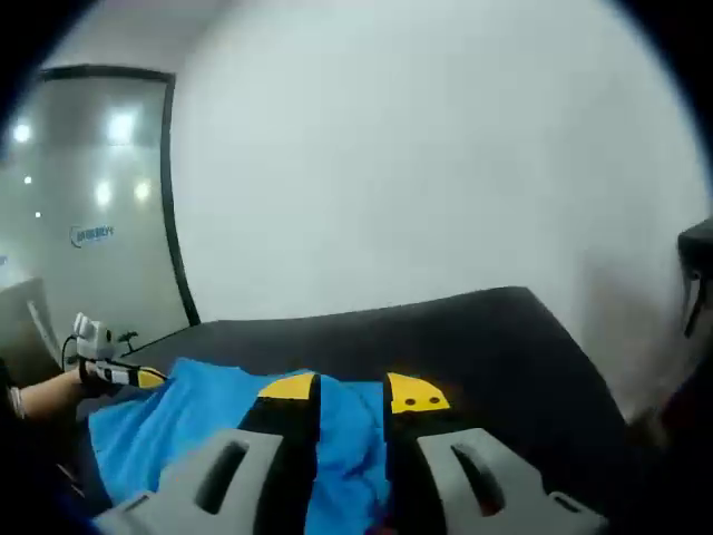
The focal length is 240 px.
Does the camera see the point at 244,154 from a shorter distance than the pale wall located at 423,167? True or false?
false
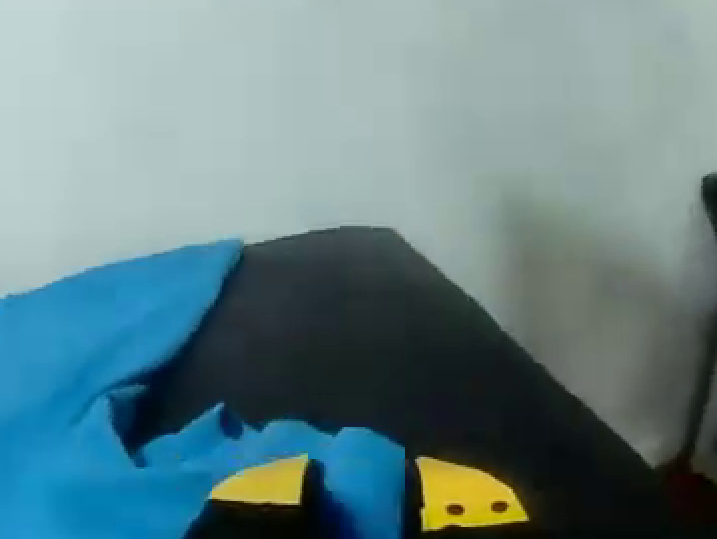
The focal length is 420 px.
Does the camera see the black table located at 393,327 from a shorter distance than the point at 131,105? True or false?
true
